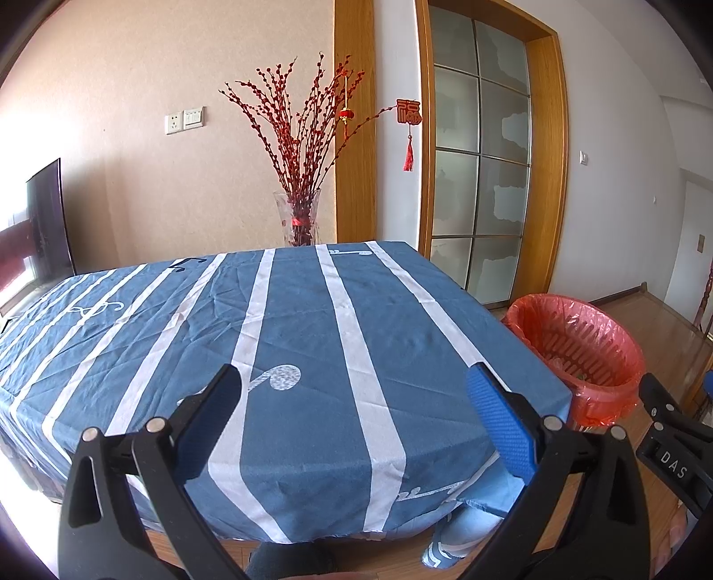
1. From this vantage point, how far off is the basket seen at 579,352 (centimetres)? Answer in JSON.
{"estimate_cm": 42.2}
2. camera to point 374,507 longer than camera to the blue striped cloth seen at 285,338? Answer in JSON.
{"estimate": false}
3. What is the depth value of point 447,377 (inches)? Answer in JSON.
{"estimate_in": 10.5}
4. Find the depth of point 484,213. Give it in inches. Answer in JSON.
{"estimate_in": 59.3}
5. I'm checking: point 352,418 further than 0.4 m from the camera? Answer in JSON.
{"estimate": false}
